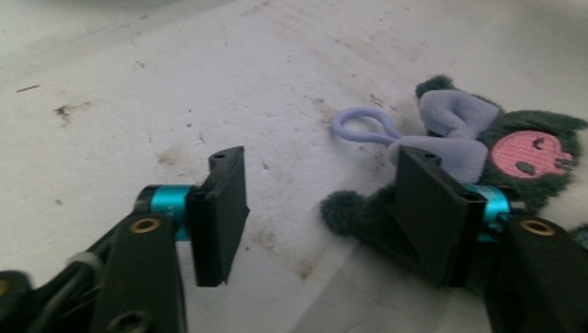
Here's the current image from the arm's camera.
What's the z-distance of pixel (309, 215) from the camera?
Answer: 11.8 centimetres
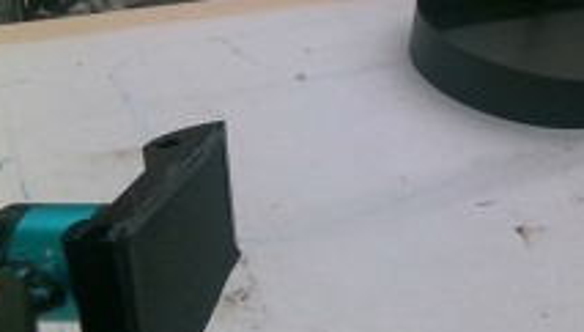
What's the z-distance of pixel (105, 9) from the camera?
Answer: 179.8 centimetres
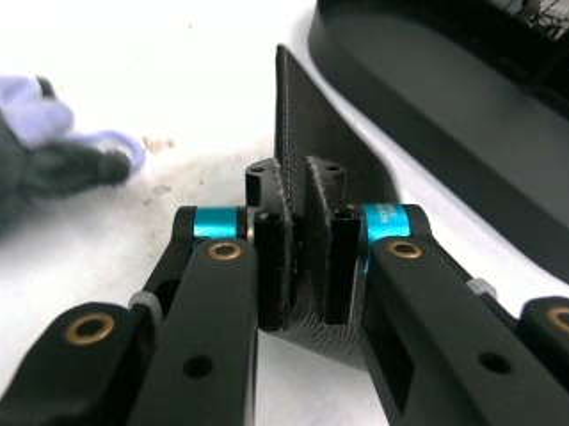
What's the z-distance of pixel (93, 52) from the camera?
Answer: 24.0 centimetres
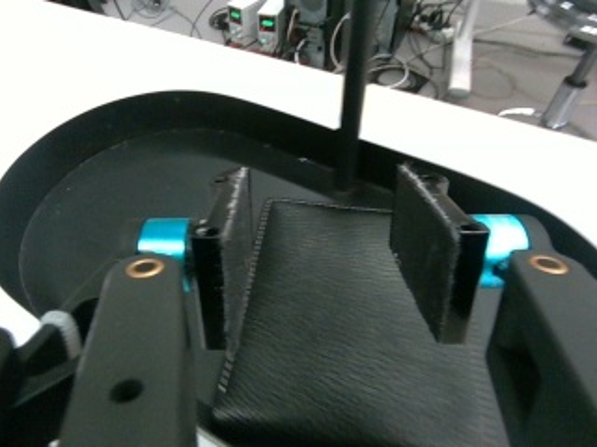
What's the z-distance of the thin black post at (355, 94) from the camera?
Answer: 18.1 centimetres
